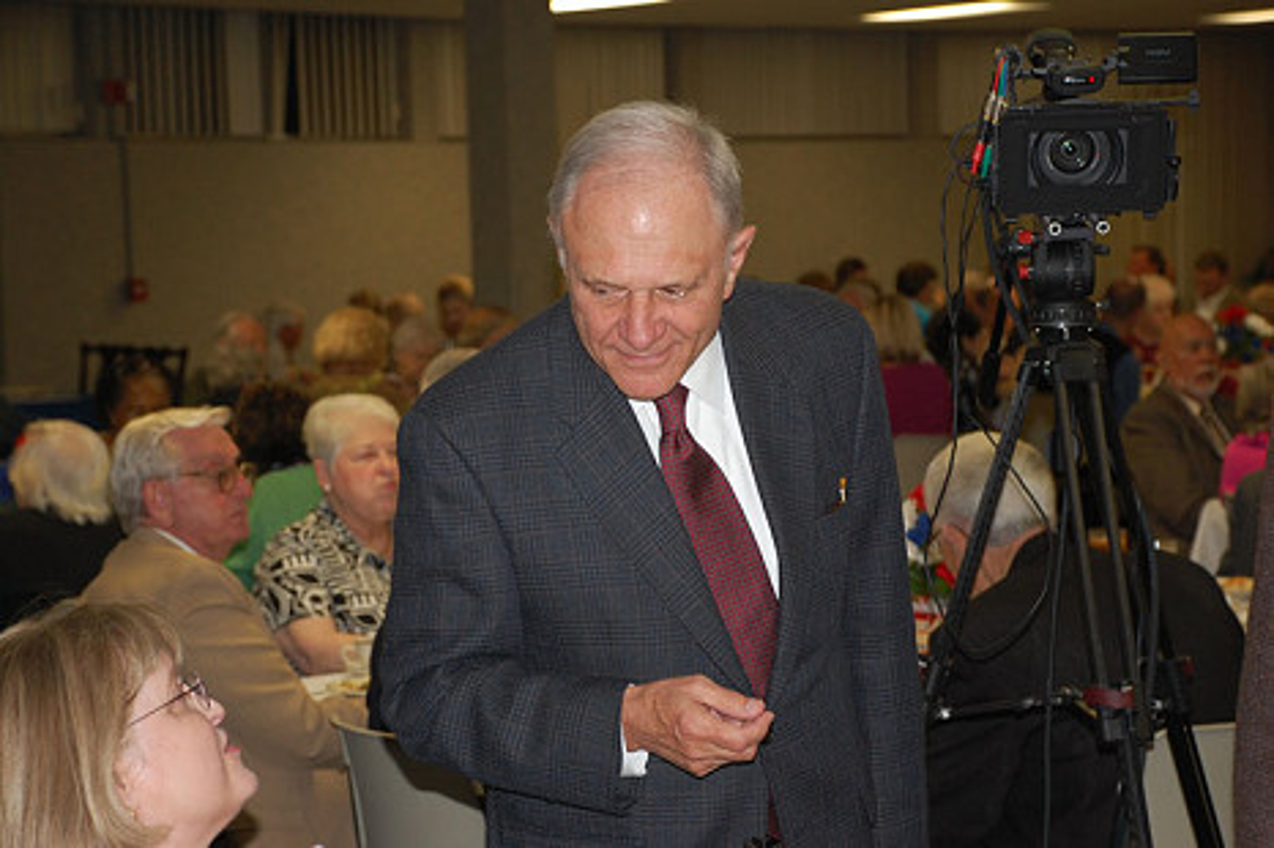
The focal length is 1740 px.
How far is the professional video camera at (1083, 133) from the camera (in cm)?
239.1
